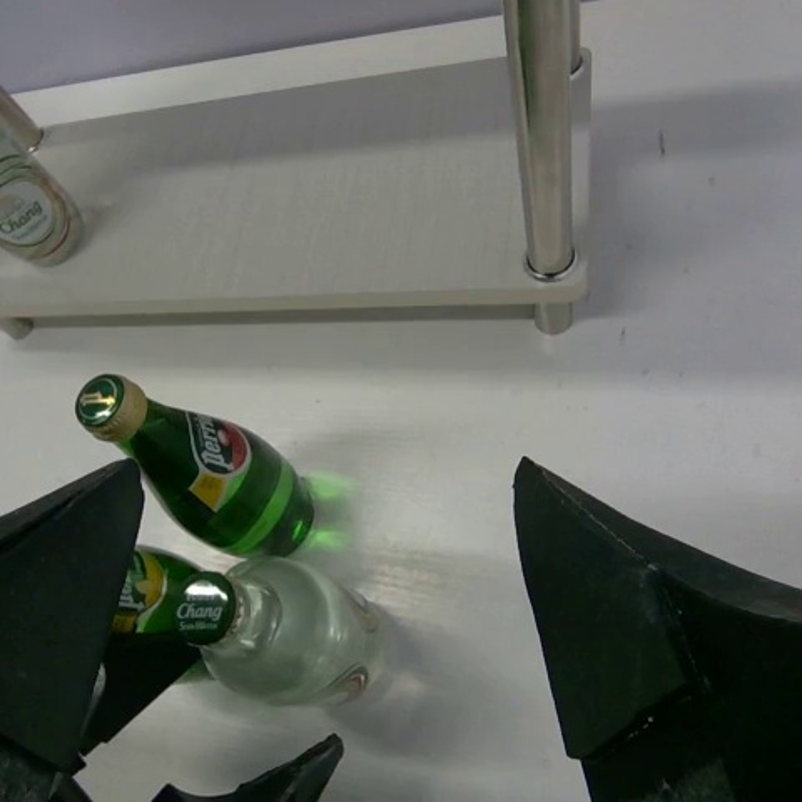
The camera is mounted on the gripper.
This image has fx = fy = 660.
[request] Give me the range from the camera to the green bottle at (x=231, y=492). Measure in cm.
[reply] 33.8 cm.
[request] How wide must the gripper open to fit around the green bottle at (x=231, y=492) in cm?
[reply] 5.2 cm.
